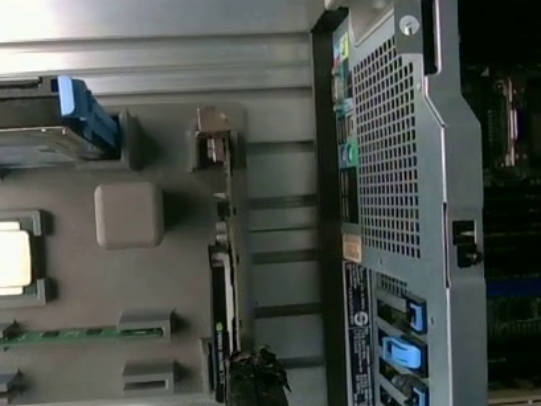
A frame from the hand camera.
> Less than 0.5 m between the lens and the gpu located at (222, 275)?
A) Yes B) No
A
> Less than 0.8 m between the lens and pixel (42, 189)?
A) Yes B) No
A
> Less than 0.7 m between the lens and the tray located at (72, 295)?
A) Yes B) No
A
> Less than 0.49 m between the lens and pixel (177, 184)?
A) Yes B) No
A
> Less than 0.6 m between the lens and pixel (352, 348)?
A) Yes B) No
A
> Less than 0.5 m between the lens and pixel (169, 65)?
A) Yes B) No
A
